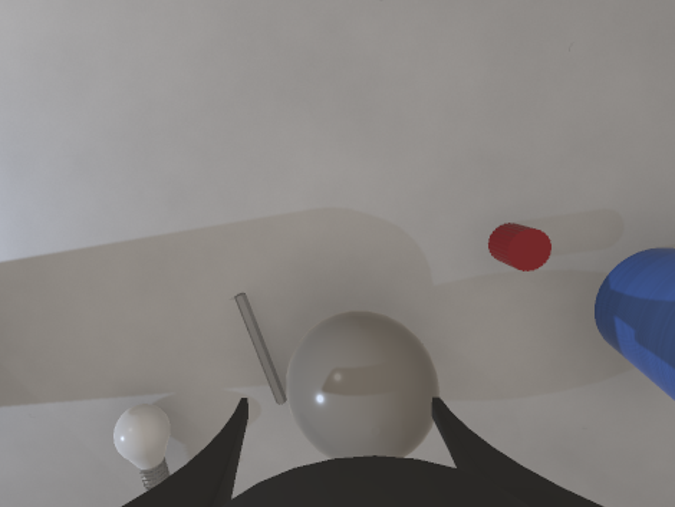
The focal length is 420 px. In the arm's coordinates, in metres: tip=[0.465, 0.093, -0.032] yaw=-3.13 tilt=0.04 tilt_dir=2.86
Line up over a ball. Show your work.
Ball: at (362, 387)
Spot straight below the gripper: (335, 390)
Gap right in the picture ≈ 0.010 m
Gap up in the picture ≈ 0.002 m
Picture right, in the arm's axes = (cos(yaw), sin(yaw)) = (cos(-3.13), sin(-3.13)) = (-1.000, -0.012)
Picture up, in the arm's axes = (-sin(yaw), cos(yaw)) = (0.012, -1.000)
Move = gap right × picture right + gap up × picture up = 0.010 × (-1.000, -0.012) + 0.002 × (0.012, -1.000) = (-0.010, -0.002) m
New position = tip + move = (0.465, 0.093) + (-0.010, -0.002) = (0.455, 0.091) m
Distance to move = √((-0.010)² + (-0.002)²) = 0.010 m
Lined up to begin with (within 0.02 m)? 0.010 < 0.02, so yes
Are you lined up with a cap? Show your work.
Cap: at (520, 246)
Spot straight below the gripper: (335, 390)
Gap right in the picture ≈ 0.089 m
Gap up in the picture ≈ 0.045 m
Picture right, in the arm's axes = (cos(yaw), sin(yaw)) = (cos(-3.13), sin(-3.13)) = (-1.000, -0.012)
Picture up, in the arm's axes = (-sin(yaw), cos(yaw)) = (0.012, -1.000)
Move = gap right × picture right + gap up × picture up = 0.089 × (-1.000, -0.012) + 0.045 × (0.012, -1.000) = (-0.088, -0.046) m
New position = tip + move = (0.465, 0.093) + (-0.088, -0.046) = (0.377, 0.047) m
Distance to move = √((-0.088)² + (-0.046)²) = 0.099 m
Lined up (within 0.02 m)? 0.099 ≥ 0.02, so no
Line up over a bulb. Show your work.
Bulb: at (144, 441)
Spot straight below the gripper: (335, 390)
Gap right in the picture ≈ -0.089 m
Gap up in the picture ≈ -0.044 m
Picture right, in the arm's axes = (cos(yaw), sin(yaw)) = (cos(-3.13), sin(-3.13)) = (-1.000, -0.012)
Picture up, in the arm's axes = (-sin(yaw), cos(yaw)) = (0.012, -1.000)
Move = gap right × picture right + gap up × picture up = -0.089 × (-1.000, -0.012) + (-0.044) × (0.012, -1.000) = (0.088, 0.045) m
New position = tip + move = (0.465, 0.093) + (0.088, 0.045) = (0.553, 0.138) m
Distance to move = √(0.088² + 0.045²) = 0.099 m
Lined up to begin with (within 0.02 m)? 0.099 ≥ 0.02, so no
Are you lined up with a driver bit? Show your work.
Driver bit: at (260, 348)
Spot straight below the gripper: (335, 390)
Gap right in the picture ≈ -0.032 m
Gap up in the picture ≈ -0.007 m (as if seen from straight overhead; perspective puts the point's pixel above the landing spot)
Picture right, in the arm's axes = (cos(yaw), sin(yaw)) = (cos(-3.13), sin(-3.13)) = (-1.000, -0.012)
Picture up, in the arm's axes = (-sin(yaw), cos(yaw)) = (0.012, -1.000)
Move = gap right × picture right + gap up × picture up = -0.032 × (-1.000, -0.012) + (-0.007) × (0.012, -1.000) = (0.032, 0.007) m
New position = tip + move = (0.465, 0.093) + (0.032, 0.007) = (0.497, 0.100) m
Distance to move = √(0.032² + 0.007²) = 0.033 m
Lined up (within 0.02 m)? 0.033 ≥ 0.02, so no
